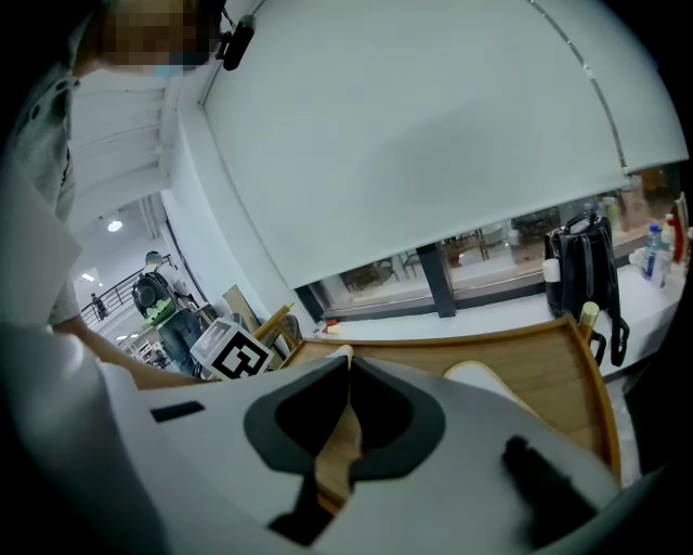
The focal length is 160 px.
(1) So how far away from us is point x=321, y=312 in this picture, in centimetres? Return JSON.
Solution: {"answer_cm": 127.9}
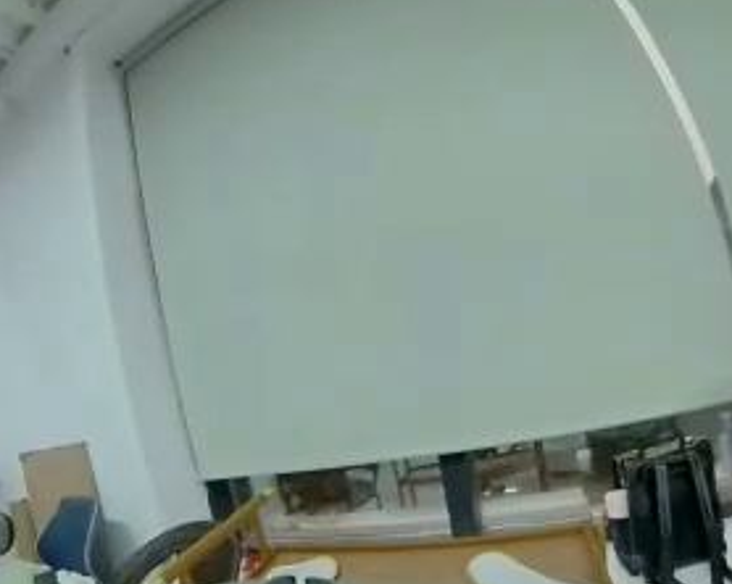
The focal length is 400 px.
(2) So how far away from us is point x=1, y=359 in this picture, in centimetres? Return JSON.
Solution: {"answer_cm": 145.9}
